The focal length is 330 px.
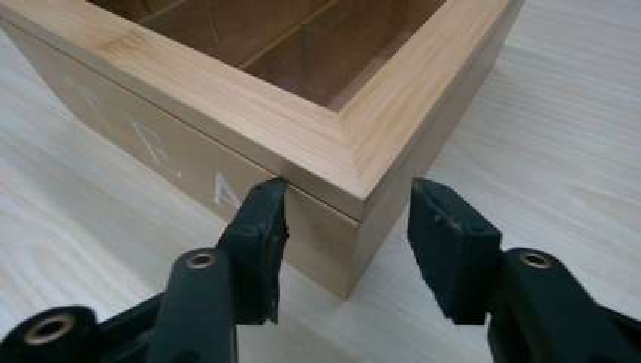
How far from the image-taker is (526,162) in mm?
204

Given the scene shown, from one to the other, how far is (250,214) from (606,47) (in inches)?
13.84

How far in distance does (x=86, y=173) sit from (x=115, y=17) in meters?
0.11

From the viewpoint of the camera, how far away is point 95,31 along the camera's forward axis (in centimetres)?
12.7

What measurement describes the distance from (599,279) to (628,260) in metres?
0.02

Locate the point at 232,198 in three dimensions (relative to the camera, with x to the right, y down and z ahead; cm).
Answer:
(-4.0, 0.8, 14.8)

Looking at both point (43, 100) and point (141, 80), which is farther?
point (43, 100)

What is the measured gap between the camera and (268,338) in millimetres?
146

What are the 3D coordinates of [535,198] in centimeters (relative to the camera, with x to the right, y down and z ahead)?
(12.5, 1.0, 18.8)

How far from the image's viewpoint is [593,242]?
0.17 m

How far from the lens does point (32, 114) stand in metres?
0.23

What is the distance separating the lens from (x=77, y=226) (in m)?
0.18

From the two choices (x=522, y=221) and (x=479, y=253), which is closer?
(x=479, y=253)

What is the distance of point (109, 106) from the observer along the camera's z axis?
0.539 feet

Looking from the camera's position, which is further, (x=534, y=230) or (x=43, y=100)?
(x=43, y=100)

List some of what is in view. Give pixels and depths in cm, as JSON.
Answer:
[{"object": "tea box", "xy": [333, 142], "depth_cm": 8.7}]

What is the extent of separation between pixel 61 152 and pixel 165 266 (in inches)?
4.66

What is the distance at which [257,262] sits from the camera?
0.07 meters
